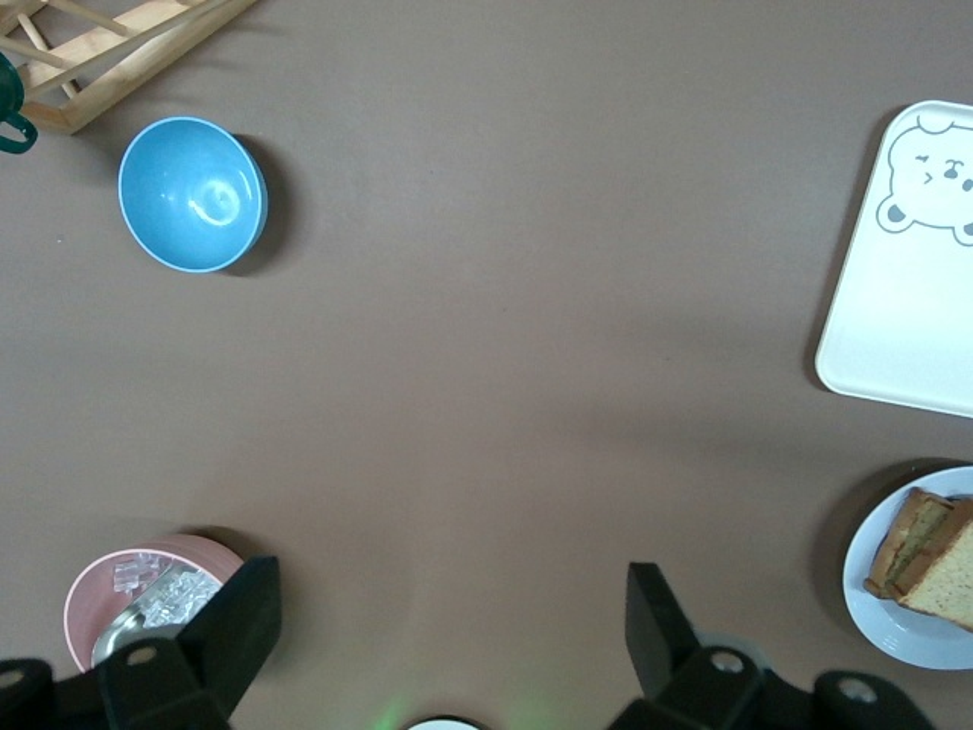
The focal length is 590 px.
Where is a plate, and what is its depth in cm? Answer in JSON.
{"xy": [897, 335], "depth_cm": 55.6}
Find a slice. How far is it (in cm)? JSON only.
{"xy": [923, 510], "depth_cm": 54.4}
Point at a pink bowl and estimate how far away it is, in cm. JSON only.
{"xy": [93, 604], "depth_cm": 61.9}
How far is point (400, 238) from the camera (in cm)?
57.2
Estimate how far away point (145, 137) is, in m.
0.52
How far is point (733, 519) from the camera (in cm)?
61.0
